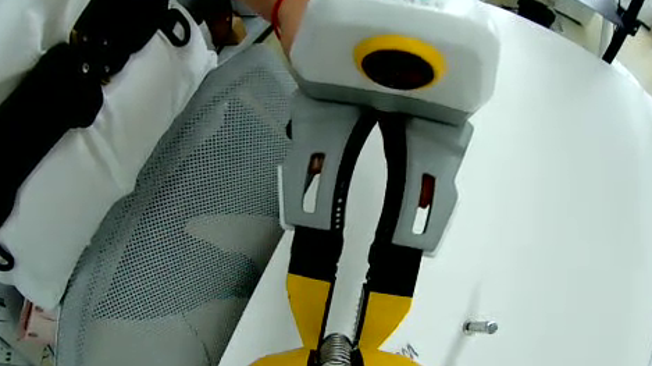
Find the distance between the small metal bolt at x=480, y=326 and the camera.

Around 0.227 m

